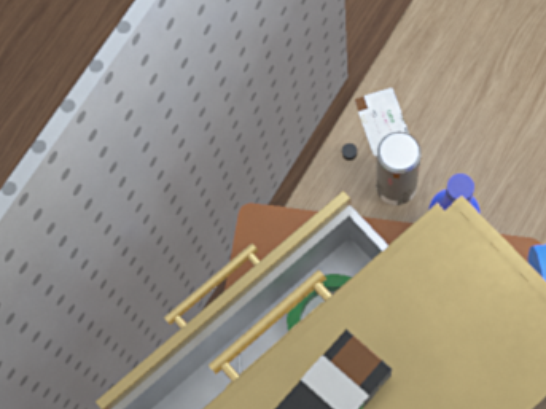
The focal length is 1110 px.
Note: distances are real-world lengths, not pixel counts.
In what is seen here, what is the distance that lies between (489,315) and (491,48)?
695 millimetres

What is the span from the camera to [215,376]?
1246mm

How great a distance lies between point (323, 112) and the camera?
2.370 m

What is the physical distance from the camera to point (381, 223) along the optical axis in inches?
56.13

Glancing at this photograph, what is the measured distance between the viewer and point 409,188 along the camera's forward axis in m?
1.377

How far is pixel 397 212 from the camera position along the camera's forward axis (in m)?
1.429

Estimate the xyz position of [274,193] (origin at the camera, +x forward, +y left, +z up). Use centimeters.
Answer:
(233.4, -0.4, 2.3)

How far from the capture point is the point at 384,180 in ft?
4.445

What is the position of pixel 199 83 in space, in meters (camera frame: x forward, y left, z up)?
(1.606, 0.104, 0.173)

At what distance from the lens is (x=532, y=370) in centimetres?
86.1

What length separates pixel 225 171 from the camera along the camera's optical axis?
6.345 ft
